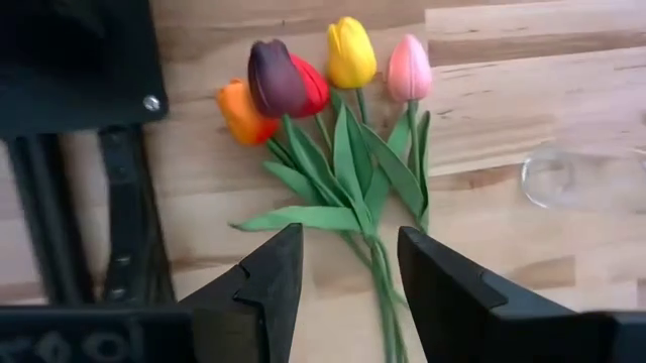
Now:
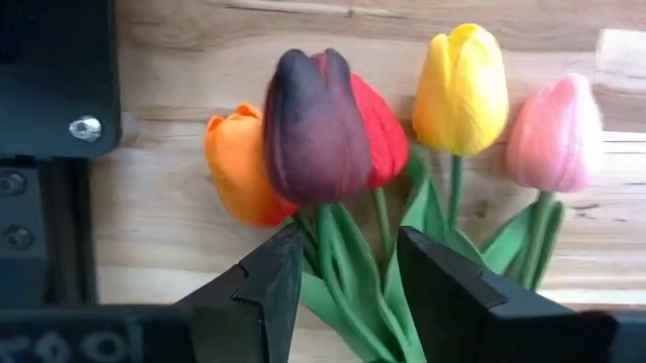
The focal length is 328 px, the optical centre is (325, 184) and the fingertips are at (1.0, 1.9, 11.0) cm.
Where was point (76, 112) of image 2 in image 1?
[143, 94]
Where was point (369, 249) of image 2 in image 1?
[321, 152]
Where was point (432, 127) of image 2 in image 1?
[338, 74]
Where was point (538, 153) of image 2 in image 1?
[398, 79]
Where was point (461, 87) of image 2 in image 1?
[346, 48]
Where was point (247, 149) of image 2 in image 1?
[243, 98]
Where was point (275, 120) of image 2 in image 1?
[255, 75]
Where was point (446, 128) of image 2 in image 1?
[345, 72]
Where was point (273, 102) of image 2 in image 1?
[252, 66]
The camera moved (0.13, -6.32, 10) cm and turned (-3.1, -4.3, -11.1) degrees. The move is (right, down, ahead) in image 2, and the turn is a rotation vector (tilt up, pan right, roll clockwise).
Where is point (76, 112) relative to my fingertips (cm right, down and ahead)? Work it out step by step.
Same point in image 1: (143, 94)
Lens distortion: small
Corrected for the turn = (143, 94) rotated by (3.1, 4.3, 11.1) degrees = (192, 48)
Shift in x = 192 − 76 = 116 px
Pixels from centre = 192 − 325 = -133 px
Depth = (focal length × move right − pixels from centre × move ahead) ÷ shift = (328 × 0.13 − (-133) × 10) ÷ 116 = (42.64 − (-1330)) ÷ 116 = 1372.64 ÷ 116 = 11.8 cm
Right of the camera = (x − centre x) × depth ÷ focal length = (76 − 325) × 11.8 ÷ 328 = -9.0 cm
Down from the camera = (y − centre y) × depth ÷ focal length = (112 − 184) × 11.8 ÷ 328 = -2.6 cm
Offset = (right, down, depth) − fingertips = (-9.0, -2.6, 11.8) − (1.0, 1.9, 11.0) = (-10.0, -4.5, 0.8) cm
Would the fingertips close on that exact spot? no
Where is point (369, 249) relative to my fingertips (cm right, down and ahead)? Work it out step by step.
Same point in image 1: (321, 152)
Lens distortion: small
Corrected for the turn = (321, 152) rotated by (3.1, 4.3, 11.1) degrees = (354, 136)
Shift in y = 136 − 249 = -113 px
Pixels from centre = 136 − 184 = -48 px
Depth = (focal length × move down − pixels from centre × move ahead) ÷ shift = (328 × (-6.32) − (-48) × 10) ÷ (-113) = (-2072.96 − (-480)) ÷ (-113) = -1592.96 ÷ (-113) = 14.1 cm
Right of the camera = (x − centre x) × depth ÷ focal length = (369 − 325) × 14.1 ÷ 328 = 1.9 cm
Down from the camera = (y − centre y) × depth ÷ focal length = (249 − 184) × 14.1 ÷ 328 = 2.8 cm
Offset = (right, down, depth) − fingertips = (1.9, 2.8, 14.1) − (1.0, 1.9, 11.0) = (0.9, 0.9, 3.1) cm
Would the fingertips close on that exact spot? no
